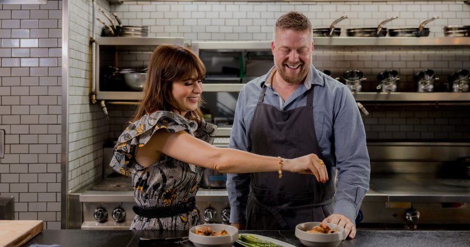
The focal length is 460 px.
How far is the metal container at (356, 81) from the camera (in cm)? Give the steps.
Opposite edges: (343, 78), (366, 78)
Actual size ≈ 20.7 cm
Apparent size = 366 - 343 = 23 px
Distance from the camera = focal length · actual size / apparent size = 460 · 20.7 / 23 = 414.0 cm
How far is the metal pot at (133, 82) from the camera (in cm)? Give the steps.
Opposite edges: (123, 77), (146, 77)
Actual size ≈ 19.7 cm
Apparent size = 146 - 123 = 23 px
Distance from the camera = focal length · actual size / apparent size = 460 · 19.7 / 23 = 394.0 cm
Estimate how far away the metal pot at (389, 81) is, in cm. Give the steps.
Opposite edges: (377, 79), (399, 79)
Actual size ≈ 20.2 cm
Apparent size = 399 - 377 = 22 px
Distance from the camera = focal length · actual size / apparent size = 460 · 20.2 / 22 = 422.4 cm
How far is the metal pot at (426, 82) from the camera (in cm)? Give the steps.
Opposite edges: (413, 78), (439, 78)
Actual size ≈ 23.1 cm
Apparent size = 439 - 413 = 26 px
Distance from the camera = focal length · actual size / apparent size = 460 · 23.1 / 26 = 408.7 cm
